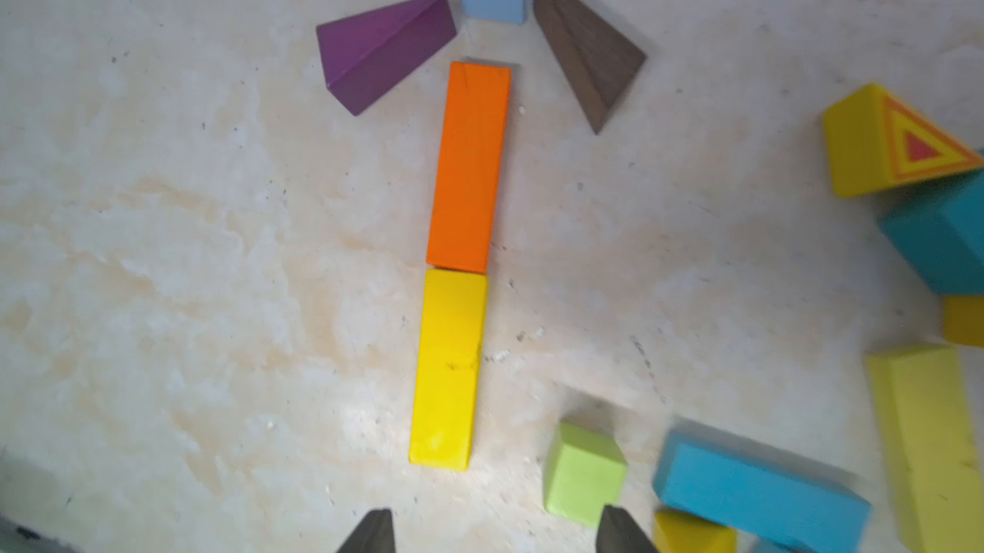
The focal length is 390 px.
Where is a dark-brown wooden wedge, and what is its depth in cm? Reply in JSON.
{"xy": [589, 53], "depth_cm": 16.1}
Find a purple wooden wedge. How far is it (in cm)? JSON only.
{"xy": [380, 50], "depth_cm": 17.2}
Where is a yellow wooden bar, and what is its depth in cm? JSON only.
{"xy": [447, 370], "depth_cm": 18.5}
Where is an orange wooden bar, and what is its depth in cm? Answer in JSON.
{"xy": [470, 166], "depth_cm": 18.0}
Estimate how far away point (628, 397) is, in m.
0.193
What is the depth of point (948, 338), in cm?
17.9
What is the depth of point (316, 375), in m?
0.206
